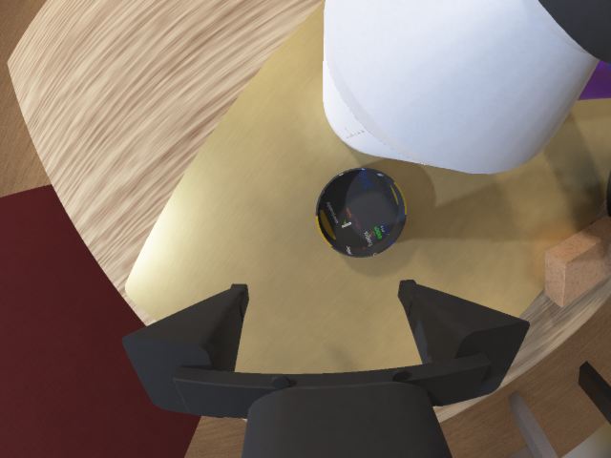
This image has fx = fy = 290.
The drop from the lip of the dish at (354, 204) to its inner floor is 1.0 centimetres.
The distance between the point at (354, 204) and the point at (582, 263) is 19.2 centimetres.
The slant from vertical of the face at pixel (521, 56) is 34 deg.
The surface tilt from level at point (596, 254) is 0 deg.
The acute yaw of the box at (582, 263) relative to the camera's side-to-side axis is 22 deg.
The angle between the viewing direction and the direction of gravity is 16 deg.
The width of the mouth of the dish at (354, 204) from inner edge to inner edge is 5.1 centimetres.
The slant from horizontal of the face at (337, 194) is 0 deg.
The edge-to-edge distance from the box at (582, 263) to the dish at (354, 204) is 13.5 centimetres.
